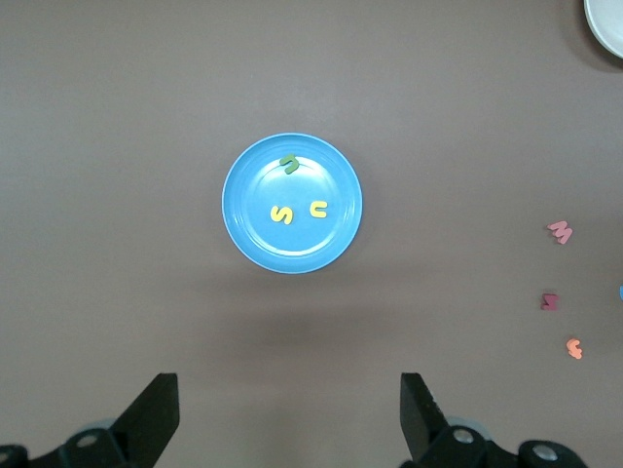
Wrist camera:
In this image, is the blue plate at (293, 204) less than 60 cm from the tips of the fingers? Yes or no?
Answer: yes
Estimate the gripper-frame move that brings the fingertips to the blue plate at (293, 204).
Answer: left by 2.1 cm, up by 7.8 cm, forward by 39.2 cm
